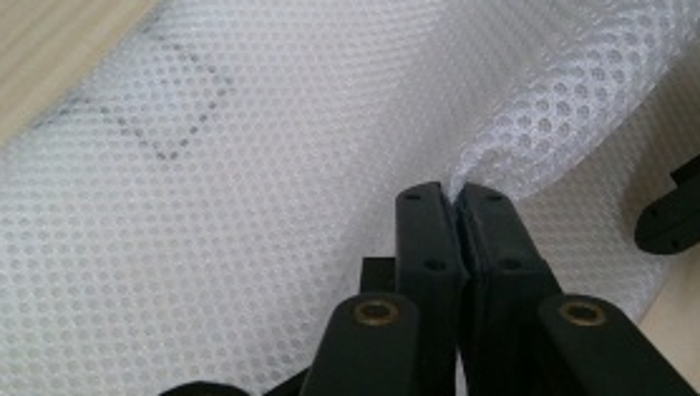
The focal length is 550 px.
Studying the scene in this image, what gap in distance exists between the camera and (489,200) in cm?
9.9

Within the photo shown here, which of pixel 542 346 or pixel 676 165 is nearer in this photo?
pixel 542 346

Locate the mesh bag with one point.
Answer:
(258, 117)

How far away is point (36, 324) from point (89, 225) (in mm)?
32

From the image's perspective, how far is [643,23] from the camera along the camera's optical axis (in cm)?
10.5

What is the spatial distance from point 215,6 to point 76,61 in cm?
5.2

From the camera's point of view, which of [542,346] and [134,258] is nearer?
[542,346]

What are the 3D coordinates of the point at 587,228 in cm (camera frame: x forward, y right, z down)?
(16.9, 7.7, 1.0)

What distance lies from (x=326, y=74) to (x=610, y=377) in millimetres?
157

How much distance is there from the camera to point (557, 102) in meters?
0.102

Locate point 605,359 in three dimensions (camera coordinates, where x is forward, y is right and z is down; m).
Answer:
(0.060, 0.030, 0.019)

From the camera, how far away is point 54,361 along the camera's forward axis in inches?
6.44

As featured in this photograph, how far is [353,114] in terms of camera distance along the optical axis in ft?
0.628

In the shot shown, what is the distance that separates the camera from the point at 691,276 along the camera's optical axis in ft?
0.545

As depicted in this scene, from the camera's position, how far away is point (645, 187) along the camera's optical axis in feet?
0.575

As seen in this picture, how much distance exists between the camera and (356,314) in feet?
0.243

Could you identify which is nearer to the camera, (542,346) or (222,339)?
(542,346)
